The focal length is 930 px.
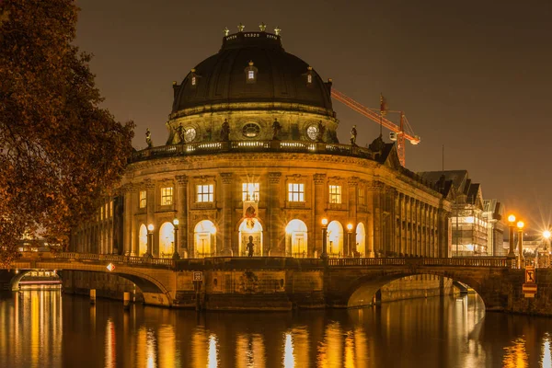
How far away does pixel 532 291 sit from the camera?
59.7 m

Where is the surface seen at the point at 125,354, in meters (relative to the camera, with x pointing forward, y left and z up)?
(47.50, 7.66, -8.70)

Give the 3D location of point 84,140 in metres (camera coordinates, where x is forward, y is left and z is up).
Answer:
(35.03, 7.21, 1.64)

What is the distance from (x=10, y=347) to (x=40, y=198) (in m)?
19.8

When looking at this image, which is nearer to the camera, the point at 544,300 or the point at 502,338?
the point at 502,338

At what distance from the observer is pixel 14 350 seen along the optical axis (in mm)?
49938

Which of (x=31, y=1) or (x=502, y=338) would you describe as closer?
(x=31, y=1)

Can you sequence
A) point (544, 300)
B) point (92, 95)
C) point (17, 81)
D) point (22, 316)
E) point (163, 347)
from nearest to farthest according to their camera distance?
point (17, 81) → point (92, 95) → point (163, 347) → point (544, 300) → point (22, 316)

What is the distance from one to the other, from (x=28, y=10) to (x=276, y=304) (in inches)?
1969

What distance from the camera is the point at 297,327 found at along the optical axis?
2441 inches

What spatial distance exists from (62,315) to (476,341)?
37788 mm

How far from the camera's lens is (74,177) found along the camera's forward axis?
35188mm

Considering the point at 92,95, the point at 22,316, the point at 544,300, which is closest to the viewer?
the point at 92,95

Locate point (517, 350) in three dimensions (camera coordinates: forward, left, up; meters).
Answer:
(48.66, -12.60, -8.72)

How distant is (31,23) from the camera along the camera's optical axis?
31094 millimetres

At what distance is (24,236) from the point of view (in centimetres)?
3766

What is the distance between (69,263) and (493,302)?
33734 mm

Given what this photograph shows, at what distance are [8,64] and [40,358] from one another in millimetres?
19902

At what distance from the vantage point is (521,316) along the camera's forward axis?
221 ft

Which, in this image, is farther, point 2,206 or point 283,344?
point 283,344

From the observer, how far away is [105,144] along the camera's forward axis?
35.9 meters

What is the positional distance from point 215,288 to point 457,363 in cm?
3607

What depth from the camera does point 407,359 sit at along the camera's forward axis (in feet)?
151
